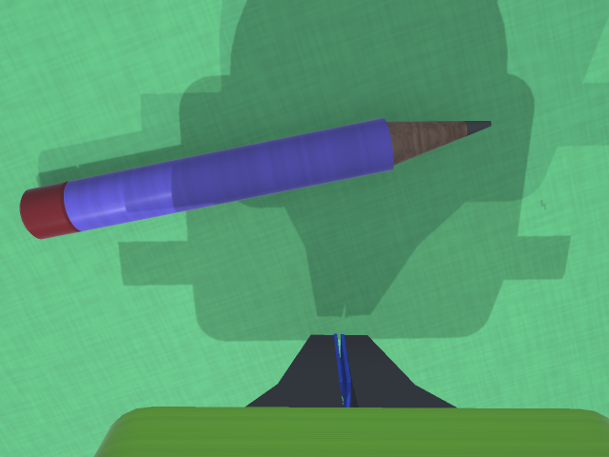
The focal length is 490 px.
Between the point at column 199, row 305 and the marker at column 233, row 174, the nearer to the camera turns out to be the marker at column 233, row 174.
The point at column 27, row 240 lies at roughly 0.152m from the camera.
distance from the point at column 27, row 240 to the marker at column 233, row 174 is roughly 0.072m
